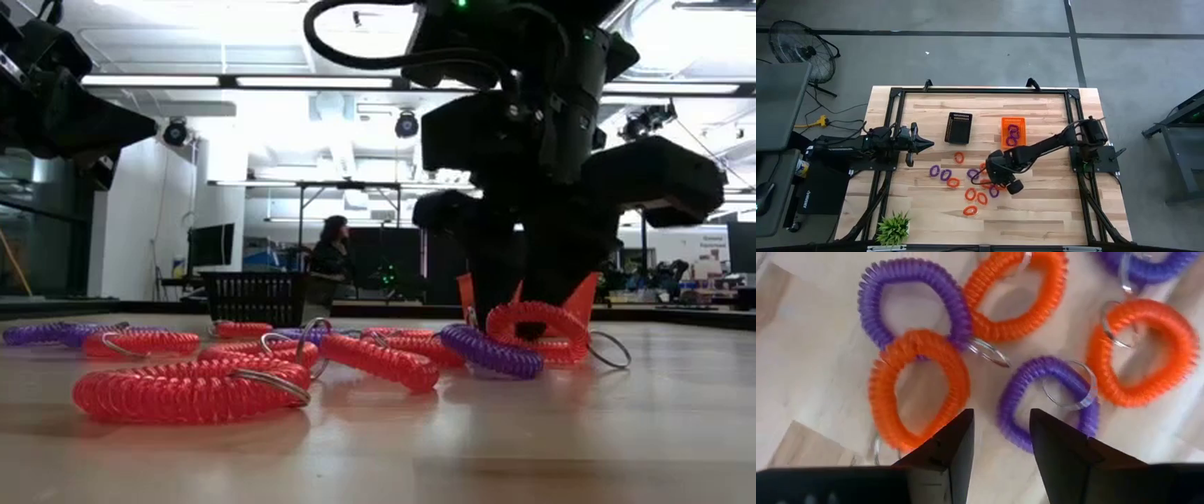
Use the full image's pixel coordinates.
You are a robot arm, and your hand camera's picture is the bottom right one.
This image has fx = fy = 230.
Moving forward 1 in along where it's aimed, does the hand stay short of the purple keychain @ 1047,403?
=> no
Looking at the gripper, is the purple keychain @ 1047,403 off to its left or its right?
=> right
